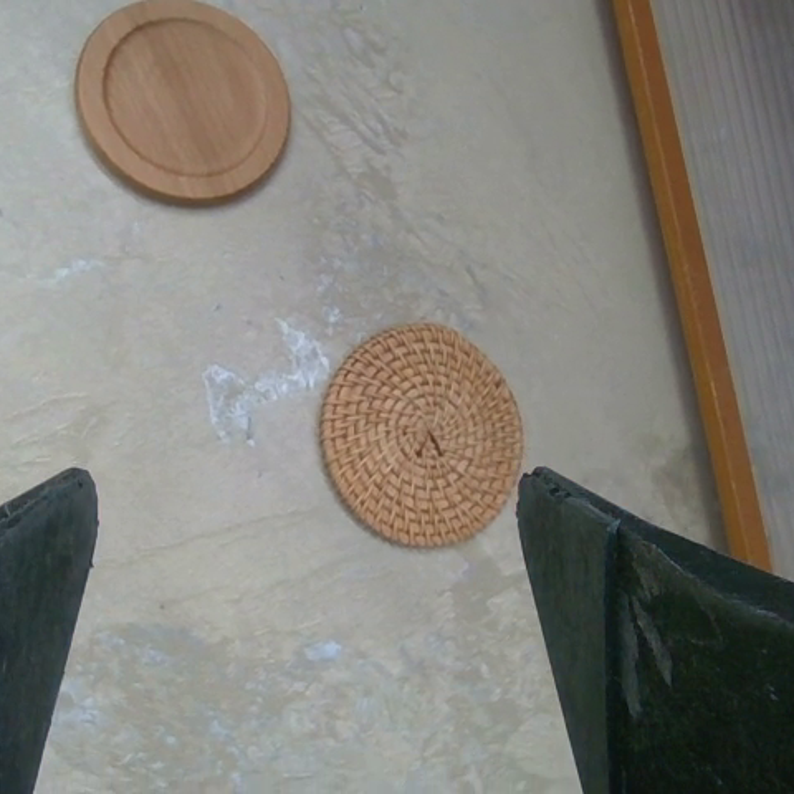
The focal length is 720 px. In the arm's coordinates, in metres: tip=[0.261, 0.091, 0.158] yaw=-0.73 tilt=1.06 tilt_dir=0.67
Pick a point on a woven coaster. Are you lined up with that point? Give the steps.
Woven coaster: at (420, 414)
Going straight down, the gripper lands at: (204, 494)
Gap right in the picture: about 0.095 m
Gap up in the picture: about 0.035 m
Picture right, in the arm's axes = (cos(yaw), sin(yaw)) = (cos(-0.73), sin(-0.73)) = (0.745, -0.667)
Picture up, in the arm's axes = (-sin(yaw), cos(yaw)) = (0.667, 0.745)
Move = gap right * picture right + gap up * picture up = 0.095 * (0.745, -0.667) + 0.035 * (0.667, 0.745) = (0.094, -0.037) m
New position = tip + move = (0.261, 0.091) + (0.094, -0.037) = (0.355, 0.054) m
Distance to move = sqrt(0.094^2 + (-0.037)^2) = 0.101 m
Lined up (within 0.02 m)? 0.101 >= 0.02, so no
